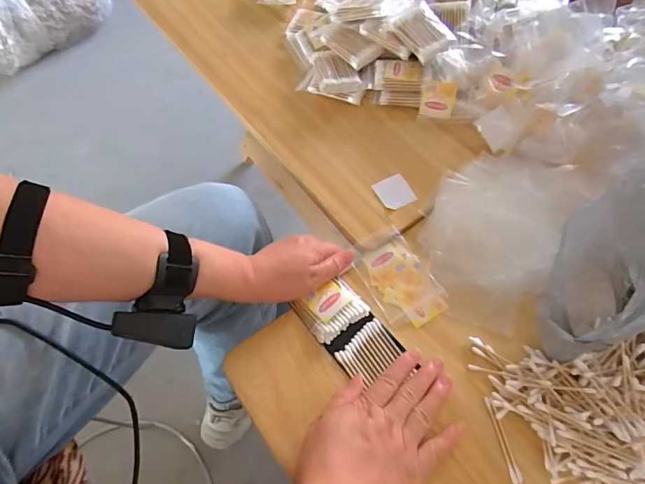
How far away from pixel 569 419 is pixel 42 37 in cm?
162.8

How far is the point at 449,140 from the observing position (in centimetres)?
54.7

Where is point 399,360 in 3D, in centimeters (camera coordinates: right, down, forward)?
(7.4, 11.3, 40.9)

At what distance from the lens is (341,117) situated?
0.570m

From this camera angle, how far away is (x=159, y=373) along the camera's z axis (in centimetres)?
90.8

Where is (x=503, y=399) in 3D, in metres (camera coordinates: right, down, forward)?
(0.162, 0.141, 0.384)

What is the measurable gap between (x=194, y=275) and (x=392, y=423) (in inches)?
8.40

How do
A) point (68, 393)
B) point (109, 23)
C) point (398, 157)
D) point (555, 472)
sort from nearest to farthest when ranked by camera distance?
point (555, 472) < point (68, 393) < point (398, 157) < point (109, 23)

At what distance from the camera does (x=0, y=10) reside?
1.231 metres

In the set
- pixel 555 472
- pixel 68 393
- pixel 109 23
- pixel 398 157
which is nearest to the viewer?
pixel 555 472

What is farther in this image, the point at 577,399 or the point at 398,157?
the point at 398,157

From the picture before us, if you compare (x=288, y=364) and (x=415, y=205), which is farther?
(x=415, y=205)

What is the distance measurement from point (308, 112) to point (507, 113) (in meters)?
0.247

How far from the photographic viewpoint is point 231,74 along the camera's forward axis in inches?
24.97

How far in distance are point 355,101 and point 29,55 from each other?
123.3cm

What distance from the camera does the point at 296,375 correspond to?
42.1 centimetres

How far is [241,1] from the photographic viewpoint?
68.6 centimetres

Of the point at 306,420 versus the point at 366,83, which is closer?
the point at 306,420

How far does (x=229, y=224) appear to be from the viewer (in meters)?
0.490

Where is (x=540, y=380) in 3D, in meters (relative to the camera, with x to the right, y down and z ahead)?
(0.193, 0.123, 0.381)

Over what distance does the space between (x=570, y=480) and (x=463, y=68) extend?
443 mm

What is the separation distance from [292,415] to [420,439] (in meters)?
0.116

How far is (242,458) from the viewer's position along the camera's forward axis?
32.23 inches
